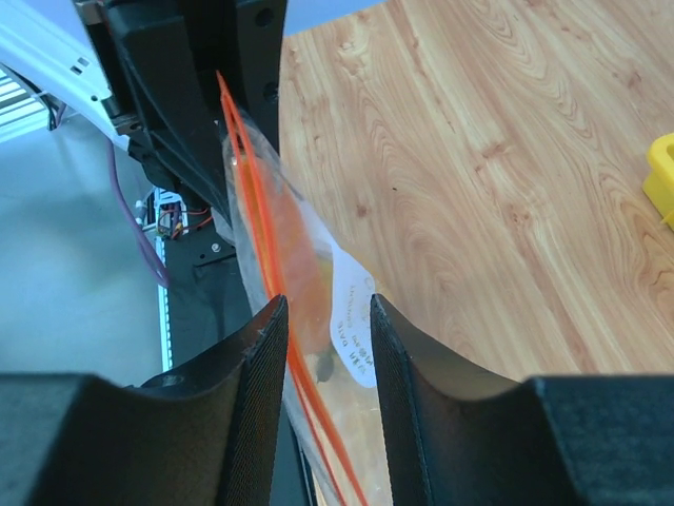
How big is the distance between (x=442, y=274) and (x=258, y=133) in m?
0.296

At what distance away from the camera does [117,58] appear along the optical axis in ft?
0.572

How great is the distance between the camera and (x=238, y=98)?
0.173 m

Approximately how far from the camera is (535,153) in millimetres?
457

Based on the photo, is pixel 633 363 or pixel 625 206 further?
pixel 625 206

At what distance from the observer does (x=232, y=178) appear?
0.567 ft

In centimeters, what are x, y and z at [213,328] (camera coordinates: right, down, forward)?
(-13.1, 8.5, 44.8)

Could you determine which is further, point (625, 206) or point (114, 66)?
point (625, 206)

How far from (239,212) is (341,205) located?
317mm

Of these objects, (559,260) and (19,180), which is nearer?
(559,260)

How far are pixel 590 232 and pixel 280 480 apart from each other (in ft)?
1.265

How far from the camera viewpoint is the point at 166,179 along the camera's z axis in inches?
16.28

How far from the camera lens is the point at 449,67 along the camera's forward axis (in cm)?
53.6

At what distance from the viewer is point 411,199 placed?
1.531ft

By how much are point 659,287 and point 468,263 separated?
0.561 ft

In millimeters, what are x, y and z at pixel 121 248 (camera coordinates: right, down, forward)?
(-274, -4, 526)

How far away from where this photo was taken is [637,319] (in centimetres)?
36.5
